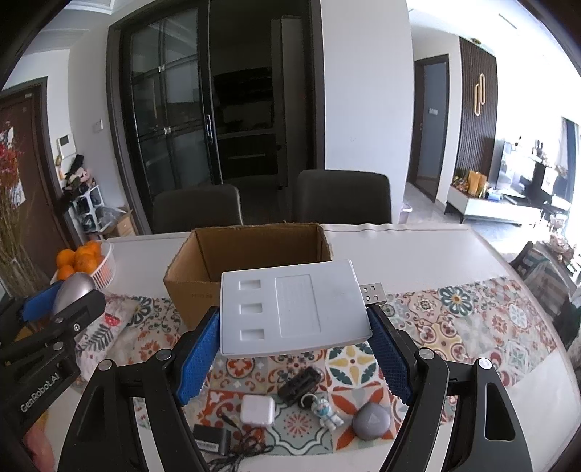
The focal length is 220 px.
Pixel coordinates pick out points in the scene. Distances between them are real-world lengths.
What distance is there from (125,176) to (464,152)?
135.77 inches

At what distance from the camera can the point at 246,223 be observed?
2.172 m

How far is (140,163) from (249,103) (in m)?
2.246

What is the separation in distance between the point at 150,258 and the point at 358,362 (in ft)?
2.017

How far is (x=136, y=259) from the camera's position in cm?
57.6

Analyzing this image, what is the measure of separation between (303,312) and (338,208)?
759 mm

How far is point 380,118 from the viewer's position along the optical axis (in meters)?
1.171

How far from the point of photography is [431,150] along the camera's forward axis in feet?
9.148

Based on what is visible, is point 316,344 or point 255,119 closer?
point 316,344

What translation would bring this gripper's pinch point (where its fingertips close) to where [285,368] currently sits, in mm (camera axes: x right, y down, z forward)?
(-14, 152, 192)

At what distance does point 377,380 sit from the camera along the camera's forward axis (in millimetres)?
291

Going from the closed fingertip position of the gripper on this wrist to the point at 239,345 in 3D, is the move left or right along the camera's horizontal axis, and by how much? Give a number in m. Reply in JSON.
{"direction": "left", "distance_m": 0.026}

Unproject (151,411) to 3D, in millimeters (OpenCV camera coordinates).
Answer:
(-43, 48, 44)

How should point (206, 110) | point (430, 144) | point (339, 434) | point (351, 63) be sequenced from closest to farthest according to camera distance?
1. point (339, 434)
2. point (351, 63)
3. point (206, 110)
4. point (430, 144)

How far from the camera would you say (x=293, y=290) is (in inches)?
4.51

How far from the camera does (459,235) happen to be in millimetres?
612

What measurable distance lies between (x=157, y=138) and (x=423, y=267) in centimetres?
179.6

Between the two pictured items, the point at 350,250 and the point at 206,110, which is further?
the point at 206,110

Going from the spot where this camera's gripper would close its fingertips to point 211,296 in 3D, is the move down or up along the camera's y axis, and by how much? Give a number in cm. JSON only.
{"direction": "down", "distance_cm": 2.5}

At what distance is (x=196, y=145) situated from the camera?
4.455ft

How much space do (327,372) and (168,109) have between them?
175.5cm

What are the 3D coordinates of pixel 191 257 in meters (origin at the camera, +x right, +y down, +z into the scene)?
(-0.181, 0.013, 0.368)

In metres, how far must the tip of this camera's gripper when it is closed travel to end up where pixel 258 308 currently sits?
0.029

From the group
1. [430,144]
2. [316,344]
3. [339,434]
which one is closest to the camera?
[316,344]

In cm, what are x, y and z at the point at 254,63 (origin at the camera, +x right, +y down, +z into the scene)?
(-57.7, -272.6, 239.2)

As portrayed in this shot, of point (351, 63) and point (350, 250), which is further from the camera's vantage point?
point (351, 63)

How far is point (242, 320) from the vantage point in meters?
0.104
